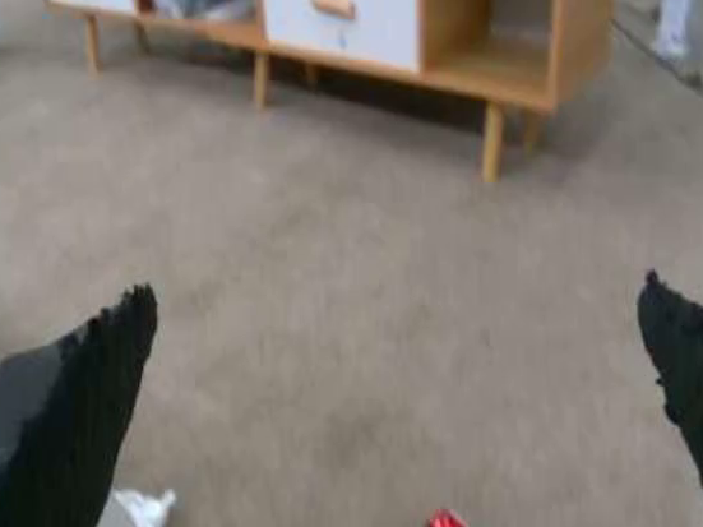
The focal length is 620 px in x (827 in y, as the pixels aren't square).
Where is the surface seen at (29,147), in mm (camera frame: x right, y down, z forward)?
(-856, -230, 1666)

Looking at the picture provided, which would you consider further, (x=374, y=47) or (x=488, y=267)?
(x=374, y=47)

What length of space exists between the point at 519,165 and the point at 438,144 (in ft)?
0.674

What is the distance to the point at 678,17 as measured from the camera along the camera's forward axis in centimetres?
179.9

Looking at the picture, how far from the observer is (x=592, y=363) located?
905 mm

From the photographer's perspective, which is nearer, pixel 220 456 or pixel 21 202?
pixel 220 456

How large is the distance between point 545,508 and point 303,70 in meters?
1.462

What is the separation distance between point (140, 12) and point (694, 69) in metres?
1.590

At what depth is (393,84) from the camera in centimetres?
182.1

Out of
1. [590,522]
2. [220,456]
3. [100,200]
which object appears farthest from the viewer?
[100,200]

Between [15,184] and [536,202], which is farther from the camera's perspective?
[15,184]

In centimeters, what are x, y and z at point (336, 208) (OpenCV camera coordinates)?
(-3.1, -8.4, 130.6)

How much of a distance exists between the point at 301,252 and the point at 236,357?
0.266 m

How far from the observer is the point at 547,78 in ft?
3.871

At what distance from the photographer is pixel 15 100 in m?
1.947

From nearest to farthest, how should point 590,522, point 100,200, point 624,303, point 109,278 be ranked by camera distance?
point 590,522
point 624,303
point 109,278
point 100,200

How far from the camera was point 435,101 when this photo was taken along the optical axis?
170.1 centimetres

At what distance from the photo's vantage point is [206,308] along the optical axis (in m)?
1.075

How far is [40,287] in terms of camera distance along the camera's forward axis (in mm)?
1159

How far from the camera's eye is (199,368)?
95.5cm

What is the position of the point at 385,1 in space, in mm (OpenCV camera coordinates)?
(75, -419, 1364)

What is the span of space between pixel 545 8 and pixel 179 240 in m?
0.908

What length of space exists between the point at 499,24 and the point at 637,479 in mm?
1007
